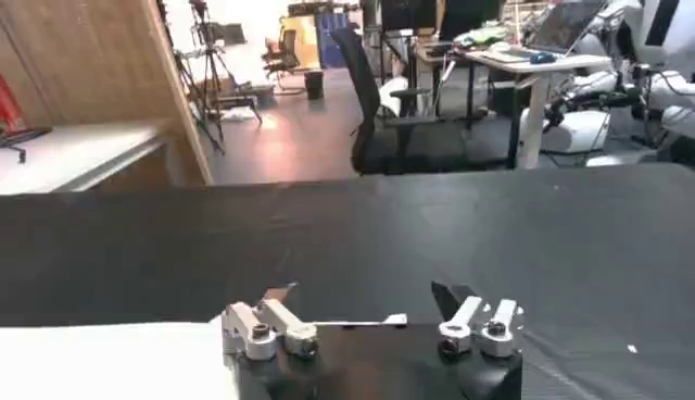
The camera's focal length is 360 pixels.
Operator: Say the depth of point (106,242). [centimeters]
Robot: ~49.6 cm
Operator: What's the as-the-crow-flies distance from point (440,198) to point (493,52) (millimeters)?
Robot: ~1518 mm
